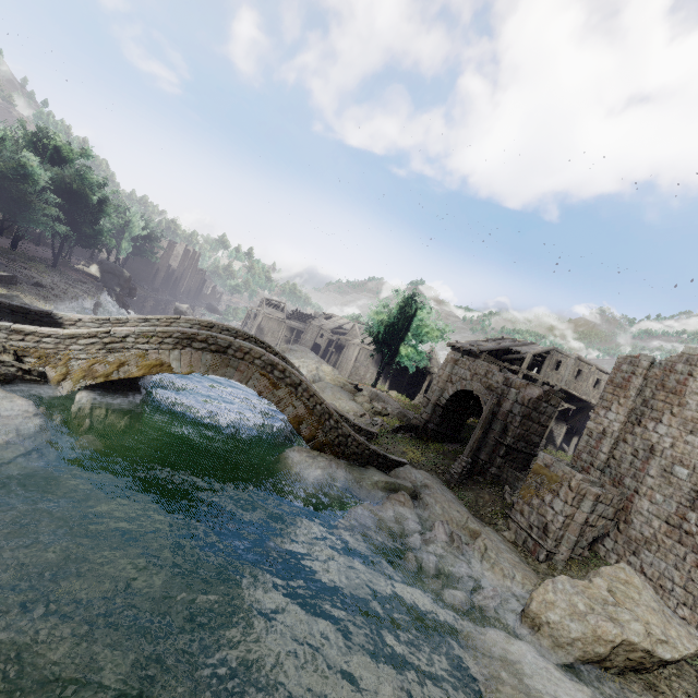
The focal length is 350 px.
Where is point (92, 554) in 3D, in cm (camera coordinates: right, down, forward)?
(-605, 485, 823)

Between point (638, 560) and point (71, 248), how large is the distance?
58.1 meters

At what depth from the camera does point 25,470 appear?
9.60 meters

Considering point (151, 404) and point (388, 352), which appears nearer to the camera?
point (151, 404)

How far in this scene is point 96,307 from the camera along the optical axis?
30.6 m

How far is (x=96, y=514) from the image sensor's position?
9375 mm

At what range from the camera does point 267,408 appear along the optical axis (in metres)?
24.9

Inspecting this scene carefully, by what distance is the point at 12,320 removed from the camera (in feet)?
47.4

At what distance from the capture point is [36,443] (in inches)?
404

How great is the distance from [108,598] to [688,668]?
15.4 meters

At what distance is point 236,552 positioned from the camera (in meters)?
10.1

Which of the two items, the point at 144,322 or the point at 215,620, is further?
the point at 144,322

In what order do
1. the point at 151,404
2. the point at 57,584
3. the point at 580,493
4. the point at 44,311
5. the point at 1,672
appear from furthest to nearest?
1. the point at 151,404
2. the point at 44,311
3. the point at 580,493
4. the point at 57,584
5. the point at 1,672

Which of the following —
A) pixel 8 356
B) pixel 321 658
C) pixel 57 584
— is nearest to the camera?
pixel 57 584

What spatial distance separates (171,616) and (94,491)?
4.65 metres

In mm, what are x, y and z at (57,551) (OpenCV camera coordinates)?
(-6625, 4594, 7926)

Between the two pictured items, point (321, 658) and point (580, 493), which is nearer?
point (321, 658)

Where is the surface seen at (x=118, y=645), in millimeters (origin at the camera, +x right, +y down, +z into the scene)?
(-4402, 5651, 6660)

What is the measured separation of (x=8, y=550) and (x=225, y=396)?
637 inches

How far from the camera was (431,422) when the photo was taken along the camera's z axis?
24.6 m

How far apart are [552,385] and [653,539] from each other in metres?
19.1

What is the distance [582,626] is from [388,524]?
624cm

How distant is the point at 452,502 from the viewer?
15.9 metres
